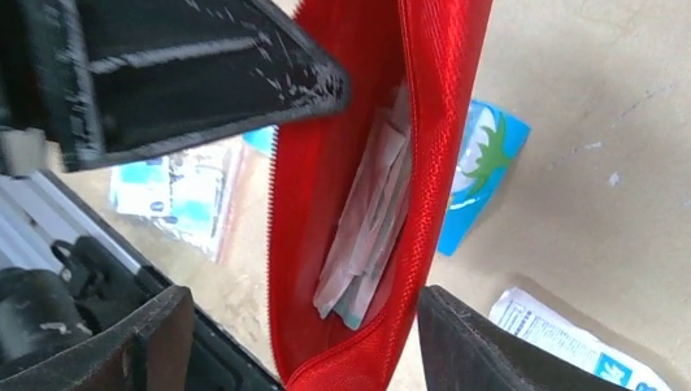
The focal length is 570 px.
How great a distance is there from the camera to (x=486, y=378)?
0.093 metres

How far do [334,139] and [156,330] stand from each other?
9.9cm

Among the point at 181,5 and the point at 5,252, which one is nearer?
the point at 181,5

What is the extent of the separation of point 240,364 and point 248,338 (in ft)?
0.066

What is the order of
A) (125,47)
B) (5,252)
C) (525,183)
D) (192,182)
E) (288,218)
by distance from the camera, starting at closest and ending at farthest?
(125,47) < (288,218) < (525,183) < (192,182) < (5,252)

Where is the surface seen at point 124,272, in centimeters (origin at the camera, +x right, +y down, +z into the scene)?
(-18.3, 6.3, 45.0)

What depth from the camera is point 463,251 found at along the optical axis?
0.351 metres

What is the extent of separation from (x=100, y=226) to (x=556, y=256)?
1.187 ft

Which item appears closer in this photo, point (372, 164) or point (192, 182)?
point (372, 164)

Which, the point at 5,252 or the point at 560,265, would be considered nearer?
the point at 560,265

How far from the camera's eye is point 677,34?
0.316 meters

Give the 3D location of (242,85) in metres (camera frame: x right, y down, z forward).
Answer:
(-0.029, -0.030, 0.157)

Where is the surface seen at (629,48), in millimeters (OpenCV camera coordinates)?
(155, -80, 325)

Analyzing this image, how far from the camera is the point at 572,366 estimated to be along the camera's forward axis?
9.3cm

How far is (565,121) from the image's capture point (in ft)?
1.097

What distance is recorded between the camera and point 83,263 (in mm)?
463

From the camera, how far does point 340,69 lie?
17.2cm

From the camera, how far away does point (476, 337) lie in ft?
0.341

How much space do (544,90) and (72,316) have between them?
0.317 meters

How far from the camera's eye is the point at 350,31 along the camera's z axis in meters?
0.176

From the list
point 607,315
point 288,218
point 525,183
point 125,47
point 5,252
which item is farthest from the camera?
point 5,252

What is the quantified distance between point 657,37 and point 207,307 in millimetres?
340
